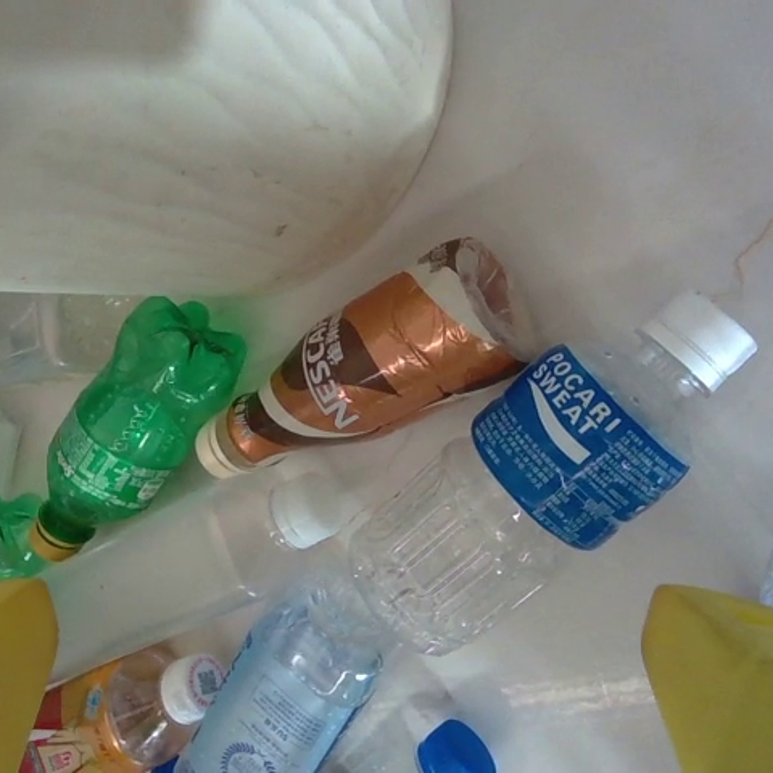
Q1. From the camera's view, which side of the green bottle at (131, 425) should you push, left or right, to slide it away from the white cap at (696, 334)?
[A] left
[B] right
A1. [B] right

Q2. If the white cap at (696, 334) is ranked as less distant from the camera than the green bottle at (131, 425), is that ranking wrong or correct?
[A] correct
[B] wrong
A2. [A] correct

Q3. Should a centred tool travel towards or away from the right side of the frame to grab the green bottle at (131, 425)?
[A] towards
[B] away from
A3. [B] away from

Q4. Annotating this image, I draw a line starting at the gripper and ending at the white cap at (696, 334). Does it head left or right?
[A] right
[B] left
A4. [A] right

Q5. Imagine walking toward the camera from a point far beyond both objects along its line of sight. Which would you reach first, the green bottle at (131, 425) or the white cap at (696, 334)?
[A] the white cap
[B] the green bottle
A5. [B] the green bottle

